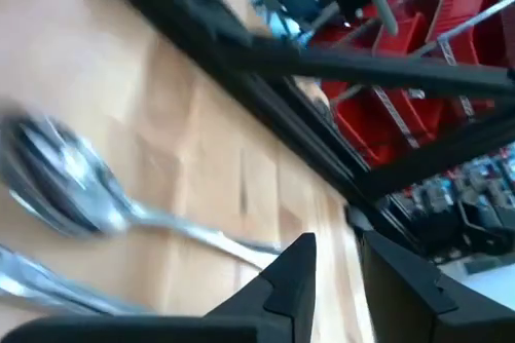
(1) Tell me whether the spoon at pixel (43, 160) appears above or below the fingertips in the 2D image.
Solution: above
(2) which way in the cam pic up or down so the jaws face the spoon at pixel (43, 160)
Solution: up
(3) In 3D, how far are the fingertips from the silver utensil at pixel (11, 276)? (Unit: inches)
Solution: about 4 inches
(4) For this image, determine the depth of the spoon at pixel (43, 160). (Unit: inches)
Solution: about 5 inches
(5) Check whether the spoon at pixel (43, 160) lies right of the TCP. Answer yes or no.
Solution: no
